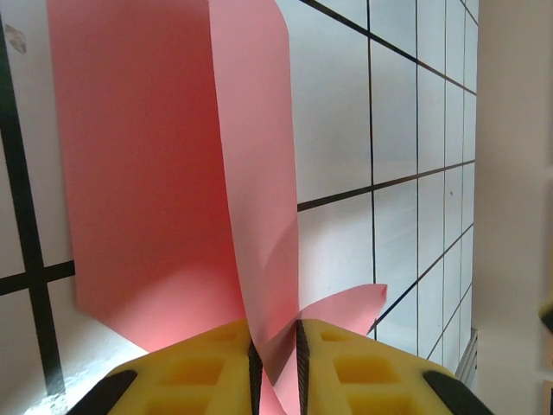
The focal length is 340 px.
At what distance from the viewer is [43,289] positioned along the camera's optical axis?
0.085 m

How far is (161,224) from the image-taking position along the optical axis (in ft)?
0.356

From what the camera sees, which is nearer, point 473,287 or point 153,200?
point 153,200

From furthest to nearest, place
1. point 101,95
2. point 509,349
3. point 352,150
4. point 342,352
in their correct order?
point 509,349, point 352,150, point 101,95, point 342,352

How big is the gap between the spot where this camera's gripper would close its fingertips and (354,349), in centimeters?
2.7

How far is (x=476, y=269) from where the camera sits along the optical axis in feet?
1.973

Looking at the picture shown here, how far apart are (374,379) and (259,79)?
116 mm

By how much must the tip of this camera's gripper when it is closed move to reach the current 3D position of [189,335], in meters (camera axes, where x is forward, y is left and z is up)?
(0.026, 0.031, -0.010)

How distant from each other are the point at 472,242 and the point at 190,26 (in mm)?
565

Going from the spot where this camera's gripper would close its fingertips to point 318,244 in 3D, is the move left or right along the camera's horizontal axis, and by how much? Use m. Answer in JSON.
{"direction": "right", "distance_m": 0.022}

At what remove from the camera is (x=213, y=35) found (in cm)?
12.1

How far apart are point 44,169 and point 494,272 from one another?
67.8cm

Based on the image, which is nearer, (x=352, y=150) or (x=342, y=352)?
(x=342, y=352)

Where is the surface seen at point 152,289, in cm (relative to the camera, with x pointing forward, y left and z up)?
(10.8, 3.9, -2.5)

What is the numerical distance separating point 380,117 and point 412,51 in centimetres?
9.3

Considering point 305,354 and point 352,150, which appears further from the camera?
point 352,150

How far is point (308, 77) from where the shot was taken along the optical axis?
0.169m

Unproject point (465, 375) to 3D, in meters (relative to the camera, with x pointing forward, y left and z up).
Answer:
(0.540, -0.304, -0.265)

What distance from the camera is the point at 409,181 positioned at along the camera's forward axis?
0.296 m

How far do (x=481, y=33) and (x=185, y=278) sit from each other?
639mm

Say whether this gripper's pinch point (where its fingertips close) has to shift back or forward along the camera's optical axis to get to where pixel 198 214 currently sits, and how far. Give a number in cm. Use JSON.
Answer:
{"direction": "forward", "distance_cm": 2.6}

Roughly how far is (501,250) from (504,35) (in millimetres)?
346

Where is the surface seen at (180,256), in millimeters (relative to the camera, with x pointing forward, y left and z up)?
(115, 32, -16)

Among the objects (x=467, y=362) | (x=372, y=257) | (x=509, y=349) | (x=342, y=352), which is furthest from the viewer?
(x=509, y=349)

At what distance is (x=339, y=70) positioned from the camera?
19.3cm

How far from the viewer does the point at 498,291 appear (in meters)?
0.589

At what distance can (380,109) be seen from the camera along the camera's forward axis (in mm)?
239
